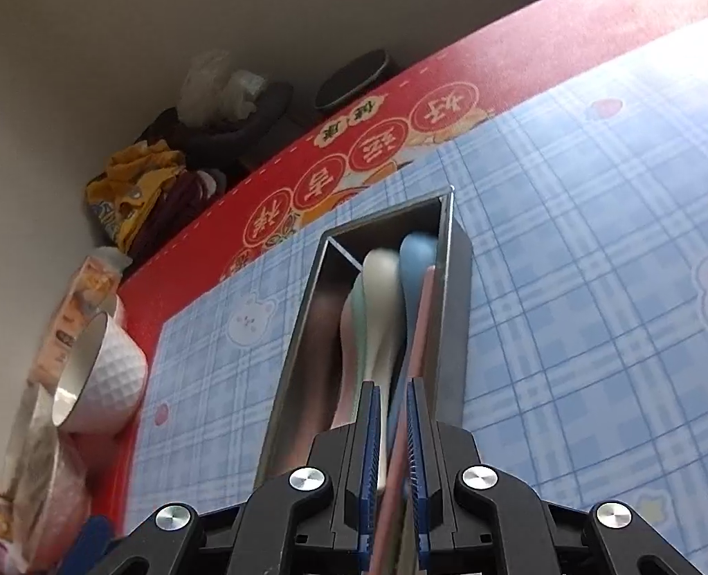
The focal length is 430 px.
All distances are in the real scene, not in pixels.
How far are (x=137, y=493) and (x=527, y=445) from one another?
0.349 meters

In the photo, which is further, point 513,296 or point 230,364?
point 230,364

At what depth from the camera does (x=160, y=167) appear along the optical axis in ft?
2.877

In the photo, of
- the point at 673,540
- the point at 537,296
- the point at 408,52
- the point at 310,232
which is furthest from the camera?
the point at 408,52

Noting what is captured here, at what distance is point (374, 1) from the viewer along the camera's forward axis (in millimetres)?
959

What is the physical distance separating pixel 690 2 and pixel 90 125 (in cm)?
130.4

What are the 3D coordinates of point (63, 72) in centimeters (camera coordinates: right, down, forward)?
(-87.1, -62.7, 92.7)

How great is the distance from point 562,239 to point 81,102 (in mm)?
1289

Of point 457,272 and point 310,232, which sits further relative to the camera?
point 310,232

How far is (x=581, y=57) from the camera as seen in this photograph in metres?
0.284

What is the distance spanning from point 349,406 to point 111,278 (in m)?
0.684

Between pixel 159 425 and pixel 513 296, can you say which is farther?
pixel 159 425

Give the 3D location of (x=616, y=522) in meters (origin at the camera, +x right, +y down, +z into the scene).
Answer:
(0.045, 0.041, 0.056)

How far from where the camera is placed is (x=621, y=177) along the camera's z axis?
0.666ft

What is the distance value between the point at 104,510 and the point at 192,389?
0.631 feet

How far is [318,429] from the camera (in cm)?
22.9

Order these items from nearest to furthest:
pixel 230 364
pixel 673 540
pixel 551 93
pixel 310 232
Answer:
pixel 673 540
pixel 551 93
pixel 230 364
pixel 310 232

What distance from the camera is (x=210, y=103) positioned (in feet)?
3.126

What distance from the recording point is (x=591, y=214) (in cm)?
20.5

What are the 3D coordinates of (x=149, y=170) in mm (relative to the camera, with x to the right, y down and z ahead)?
(-472, -267, 880)

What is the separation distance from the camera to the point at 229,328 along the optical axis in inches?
14.69

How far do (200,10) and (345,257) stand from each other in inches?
42.88

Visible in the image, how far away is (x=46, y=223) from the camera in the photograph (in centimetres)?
78.6
